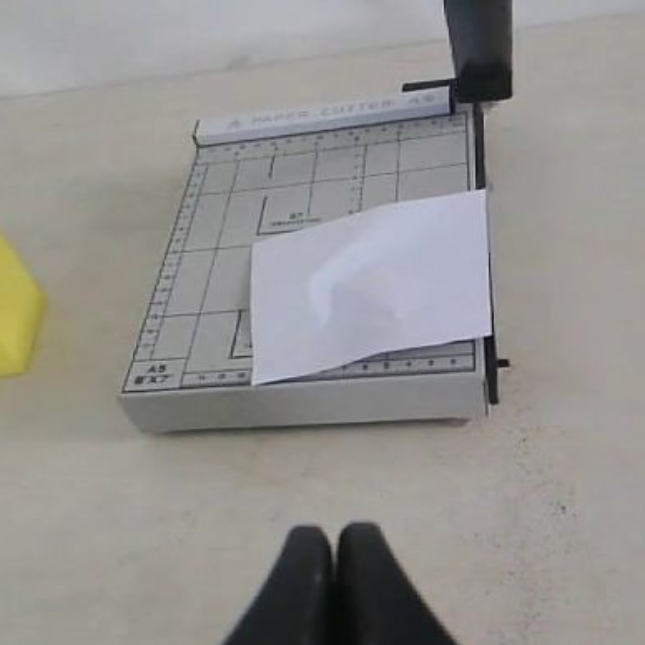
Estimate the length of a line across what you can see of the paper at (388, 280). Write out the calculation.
Real span ≈ 12.0 cm
Opposite edges: (251, 311), (487, 259)
Span in the image = √((487 − 251)² + (311 − 259)²) = 242 px
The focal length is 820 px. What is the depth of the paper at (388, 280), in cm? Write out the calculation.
Distance = focal length × real span / span in the image = 820 × 12.0 / 242 = 40.7 cm
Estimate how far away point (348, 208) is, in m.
0.456
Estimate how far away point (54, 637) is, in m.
0.365
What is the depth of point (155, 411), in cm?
40.5
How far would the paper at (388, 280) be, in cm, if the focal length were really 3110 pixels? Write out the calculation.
Distance = focal length × real span / span in the image = 3110 × 12.0 / 242 = 154.2 cm
